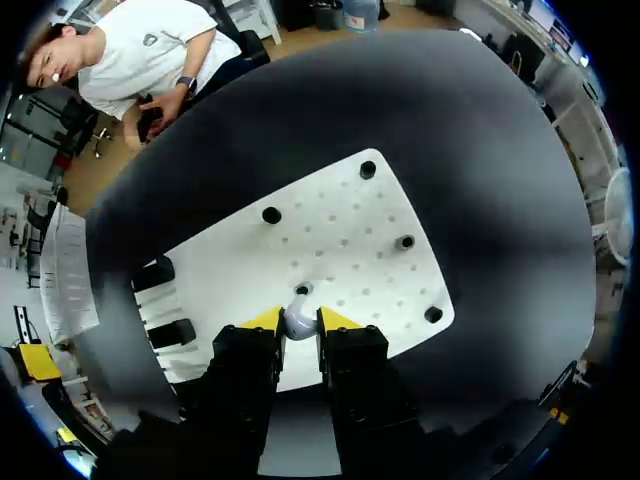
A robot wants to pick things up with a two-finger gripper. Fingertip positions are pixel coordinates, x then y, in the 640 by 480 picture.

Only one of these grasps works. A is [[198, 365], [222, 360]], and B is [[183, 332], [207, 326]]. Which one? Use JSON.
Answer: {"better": "B", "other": "misses"}

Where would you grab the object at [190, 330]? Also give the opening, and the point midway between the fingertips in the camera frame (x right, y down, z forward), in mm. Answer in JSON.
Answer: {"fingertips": [[189, 295], [198, 357]], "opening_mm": 59, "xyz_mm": [-101, 84, 154]}

